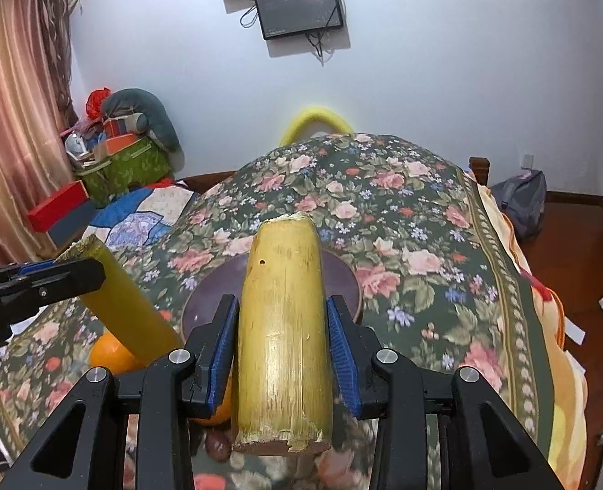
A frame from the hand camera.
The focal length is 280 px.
distance to the spot at pixel (385,79) minus distance to the dark green cloth located at (438,252): 32.8 in.
distance to the smaller monitor located at (298,7) minus distance to the spot at pixel (506,343): 28.8 in.
